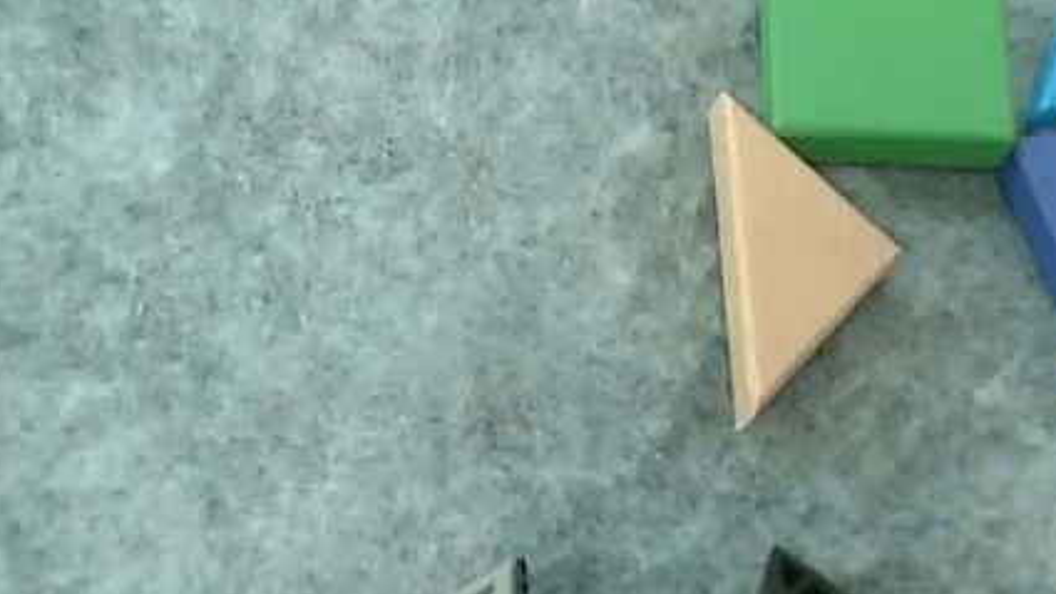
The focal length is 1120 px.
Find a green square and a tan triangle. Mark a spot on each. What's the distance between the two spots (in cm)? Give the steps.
Green square: at (885, 50), depth ≈ 16.1 cm
Tan triangle: at (801, 254), depth ≈ 15.3 cm
Gap in the image plane ≈ 3.3 cm
Depth gap = 16.1 - 15.3 = 0.8 cm
Straight-line distance = √(gap in the image plane² + depth gap²) = √(3.3² + 0.8²) = 3.4 cm
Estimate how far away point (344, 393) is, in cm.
15.2
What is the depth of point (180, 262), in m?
0.154
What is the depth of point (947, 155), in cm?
16.3
